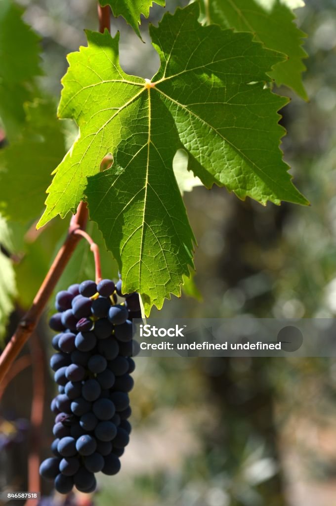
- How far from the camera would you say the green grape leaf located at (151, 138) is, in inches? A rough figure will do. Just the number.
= 19
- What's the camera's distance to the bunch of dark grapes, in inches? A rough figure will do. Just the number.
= 20
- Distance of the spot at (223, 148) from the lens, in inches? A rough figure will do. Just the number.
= 18
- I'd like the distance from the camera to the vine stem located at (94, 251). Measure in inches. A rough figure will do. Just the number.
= 20
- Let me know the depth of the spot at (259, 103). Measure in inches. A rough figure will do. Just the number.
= 18
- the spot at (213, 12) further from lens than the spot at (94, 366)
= Yep.
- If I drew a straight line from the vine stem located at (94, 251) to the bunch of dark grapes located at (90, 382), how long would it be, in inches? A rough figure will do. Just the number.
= 4
